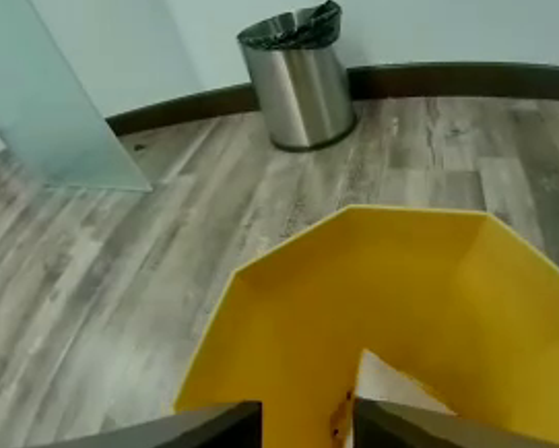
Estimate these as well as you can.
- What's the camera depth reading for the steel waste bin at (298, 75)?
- about 65.0 cm
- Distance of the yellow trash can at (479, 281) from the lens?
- about 19.6 cm
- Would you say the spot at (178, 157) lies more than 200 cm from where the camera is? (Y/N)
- N
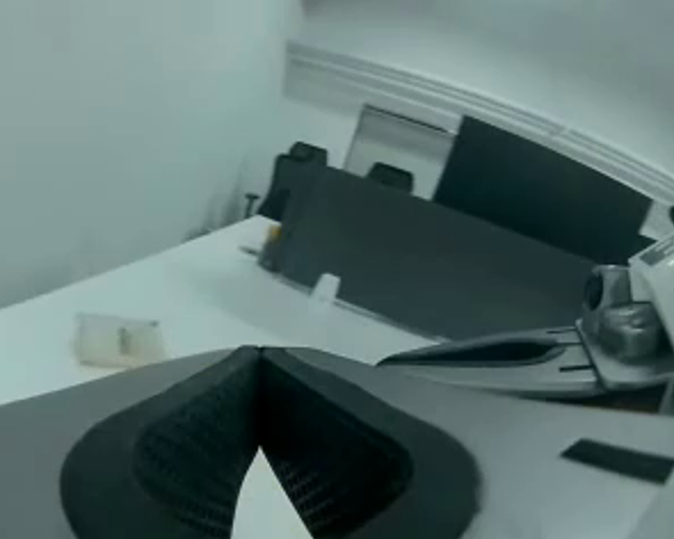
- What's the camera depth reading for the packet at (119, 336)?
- about 33.1 cm
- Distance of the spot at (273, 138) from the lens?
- about 348.6 cm
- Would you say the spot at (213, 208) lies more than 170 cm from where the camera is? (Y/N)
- Y
